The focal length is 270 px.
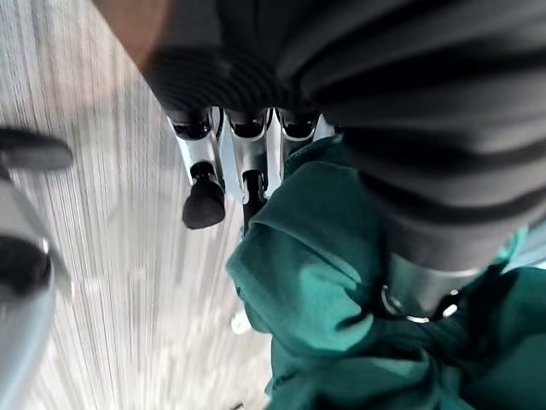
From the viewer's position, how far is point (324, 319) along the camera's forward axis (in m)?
0.088

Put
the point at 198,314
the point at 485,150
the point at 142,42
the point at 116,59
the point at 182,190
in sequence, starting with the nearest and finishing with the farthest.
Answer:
1. the point at 485,150
2. the point at 142,42
3. the point at 116,59
4. the point at 182,190
5. the point at 198,314

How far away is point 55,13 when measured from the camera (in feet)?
1.086

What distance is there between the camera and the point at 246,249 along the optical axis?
0.093 metres

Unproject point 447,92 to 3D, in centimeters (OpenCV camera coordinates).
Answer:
(2.8, -2.1, 4.3)

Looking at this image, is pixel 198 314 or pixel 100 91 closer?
pixel 100 91

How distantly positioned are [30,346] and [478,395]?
0.971ft

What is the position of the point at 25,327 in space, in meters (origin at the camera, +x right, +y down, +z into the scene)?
(-0.206, 0.085, 0.215)

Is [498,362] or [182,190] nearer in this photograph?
[498,362]

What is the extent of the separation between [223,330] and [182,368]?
20.6cm

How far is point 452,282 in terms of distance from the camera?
7.7 cm

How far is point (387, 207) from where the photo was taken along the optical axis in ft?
0.221

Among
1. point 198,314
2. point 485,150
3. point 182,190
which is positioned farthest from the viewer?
point 198,314

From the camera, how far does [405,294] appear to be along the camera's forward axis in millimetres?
85

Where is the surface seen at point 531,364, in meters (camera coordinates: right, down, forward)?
(0.077, 0.043, 0.080)

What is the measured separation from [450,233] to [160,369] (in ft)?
3.816

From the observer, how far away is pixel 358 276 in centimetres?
8.6

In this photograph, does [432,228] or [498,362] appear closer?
[432,228]

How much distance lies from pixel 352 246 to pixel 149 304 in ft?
2.676

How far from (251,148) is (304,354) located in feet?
0.361

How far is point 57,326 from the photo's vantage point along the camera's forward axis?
619mm

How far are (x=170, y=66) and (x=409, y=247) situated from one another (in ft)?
0.273

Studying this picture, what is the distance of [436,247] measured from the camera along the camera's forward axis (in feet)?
0.220
